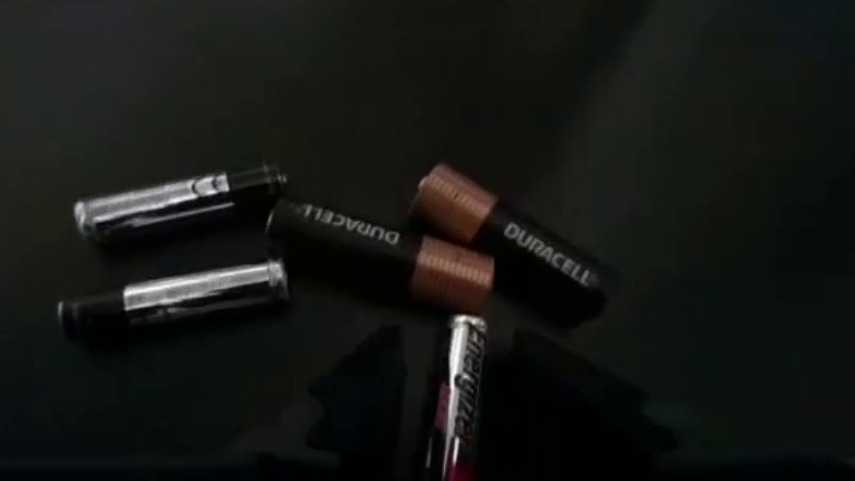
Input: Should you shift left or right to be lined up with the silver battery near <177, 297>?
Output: Left, no doubt.
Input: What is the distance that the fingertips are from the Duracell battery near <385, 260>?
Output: It's 27 mm.
